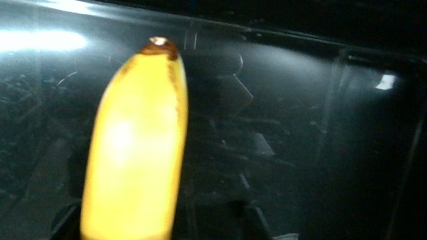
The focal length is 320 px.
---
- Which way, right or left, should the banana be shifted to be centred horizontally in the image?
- Right.
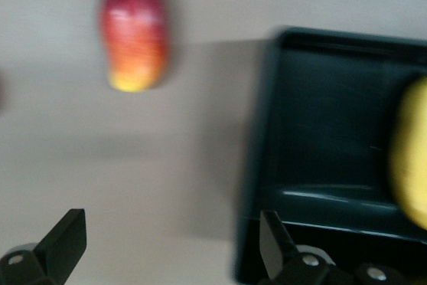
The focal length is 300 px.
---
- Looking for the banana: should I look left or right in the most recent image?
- Right.
